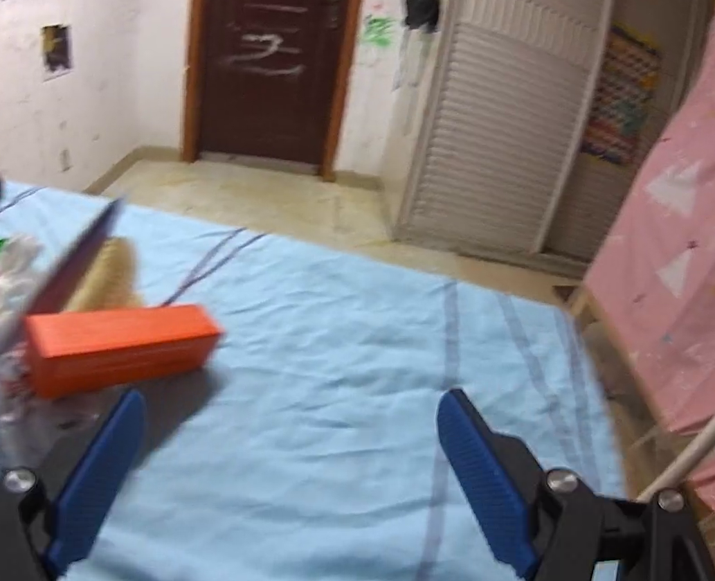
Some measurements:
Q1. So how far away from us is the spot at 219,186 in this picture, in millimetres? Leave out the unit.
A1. 2107

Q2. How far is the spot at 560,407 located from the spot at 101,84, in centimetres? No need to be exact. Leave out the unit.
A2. 216

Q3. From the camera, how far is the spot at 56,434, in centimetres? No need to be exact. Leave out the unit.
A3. 13

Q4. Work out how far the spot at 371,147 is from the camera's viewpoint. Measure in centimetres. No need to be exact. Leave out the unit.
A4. 235

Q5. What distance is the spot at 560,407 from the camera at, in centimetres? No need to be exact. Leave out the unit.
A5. 23

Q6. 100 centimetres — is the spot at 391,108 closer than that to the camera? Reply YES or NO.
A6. NO.

